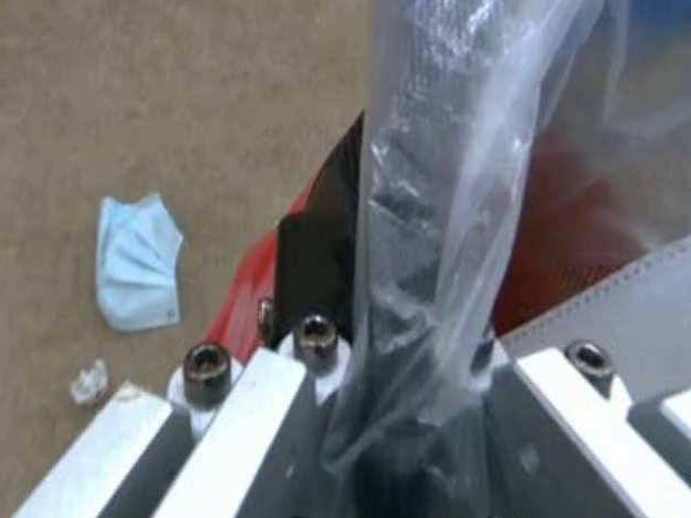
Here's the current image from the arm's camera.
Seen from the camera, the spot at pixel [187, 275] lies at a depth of 0.564 metres.
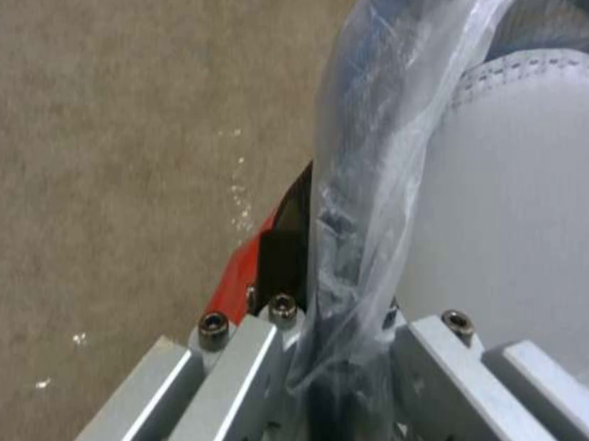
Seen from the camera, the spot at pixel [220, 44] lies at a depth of 0.699 metres.
